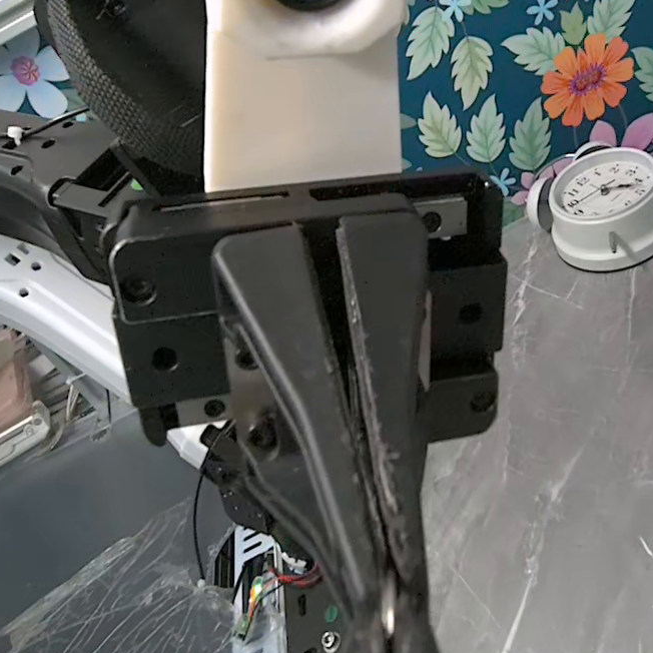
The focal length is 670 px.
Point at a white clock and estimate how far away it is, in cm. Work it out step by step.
Location: (605, 210)
Endpoints: (573, 162), (645, 258)
Span in the image = √((645 - 573)² + (258 - 162)²) = 120 px
Actual span ≈ 11.7 cm
Distance = focal length · actual span / span in the image = 670 · 11.7 / 120 = 65.3 cm
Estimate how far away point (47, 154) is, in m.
0.31
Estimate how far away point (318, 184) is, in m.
0.18
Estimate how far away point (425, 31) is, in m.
0.69
